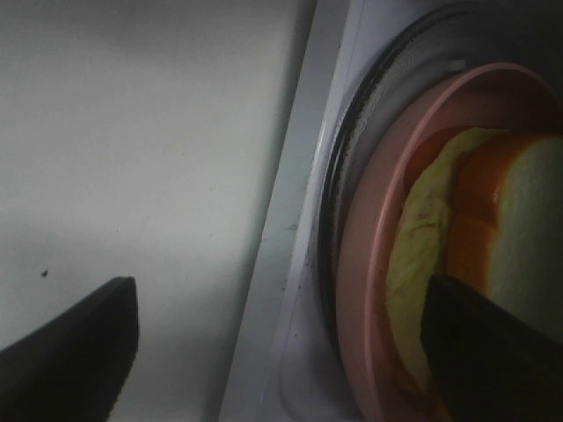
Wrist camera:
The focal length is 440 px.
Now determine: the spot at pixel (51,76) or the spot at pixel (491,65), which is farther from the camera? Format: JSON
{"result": "spot at pixel (491,65)"}
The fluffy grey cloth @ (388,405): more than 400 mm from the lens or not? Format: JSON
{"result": null}
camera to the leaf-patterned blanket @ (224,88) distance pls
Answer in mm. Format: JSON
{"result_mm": null}
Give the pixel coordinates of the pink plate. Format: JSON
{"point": [369, 265]}
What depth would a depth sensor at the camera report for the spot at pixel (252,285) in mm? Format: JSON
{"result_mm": 220}
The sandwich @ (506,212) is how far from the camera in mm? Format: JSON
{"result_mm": 196}
